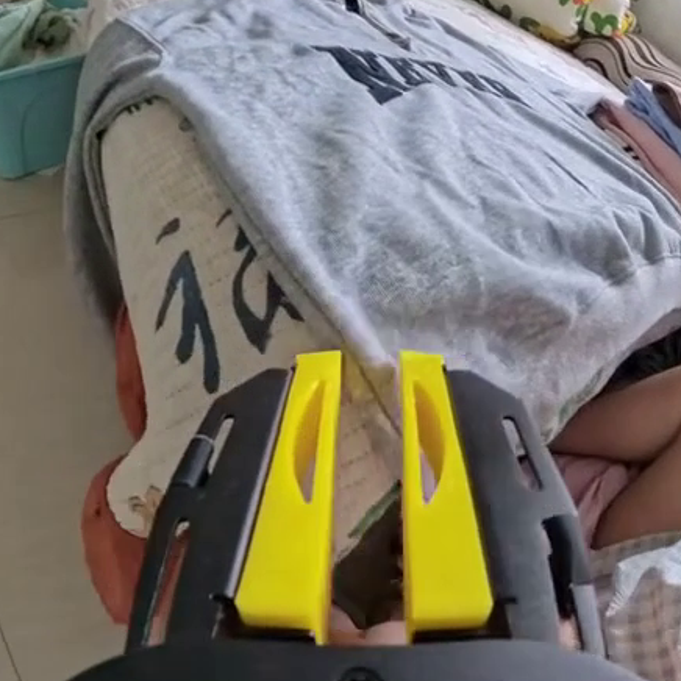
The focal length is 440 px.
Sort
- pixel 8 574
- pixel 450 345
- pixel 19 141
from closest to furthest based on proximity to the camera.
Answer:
pixel 450 345, pixel 8 574, pixel 19 141

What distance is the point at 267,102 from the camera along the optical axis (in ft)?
1.021

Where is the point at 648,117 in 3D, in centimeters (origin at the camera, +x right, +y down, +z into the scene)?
(57.5, -42.5, 63.8)

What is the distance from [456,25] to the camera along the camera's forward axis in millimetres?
823

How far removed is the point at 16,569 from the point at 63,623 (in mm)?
100

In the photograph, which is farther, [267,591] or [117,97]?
[117,97]

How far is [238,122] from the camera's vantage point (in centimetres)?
26.9

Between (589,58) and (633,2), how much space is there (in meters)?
0.462

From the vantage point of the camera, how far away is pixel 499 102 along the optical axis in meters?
0.468

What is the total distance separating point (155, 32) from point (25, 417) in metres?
0.573

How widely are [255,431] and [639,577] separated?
0.464m

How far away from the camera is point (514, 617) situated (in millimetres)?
56

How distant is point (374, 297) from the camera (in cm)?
22.3

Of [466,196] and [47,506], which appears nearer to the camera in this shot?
[466,196]

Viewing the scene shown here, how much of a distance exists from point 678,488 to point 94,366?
2.895 ft

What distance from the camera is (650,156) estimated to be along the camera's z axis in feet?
2.023

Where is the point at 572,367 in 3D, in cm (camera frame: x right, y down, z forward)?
(16.0, 1.9, 27.7)

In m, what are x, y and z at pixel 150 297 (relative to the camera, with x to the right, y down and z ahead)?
(-0.115, -0.026, 0.252)

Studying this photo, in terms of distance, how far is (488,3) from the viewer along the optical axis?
1.398 metres

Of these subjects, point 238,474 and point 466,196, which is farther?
point 466,196

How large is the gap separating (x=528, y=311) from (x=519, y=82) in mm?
548

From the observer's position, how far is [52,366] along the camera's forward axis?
650 millimetres

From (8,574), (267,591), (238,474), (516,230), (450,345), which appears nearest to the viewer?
(267,591)
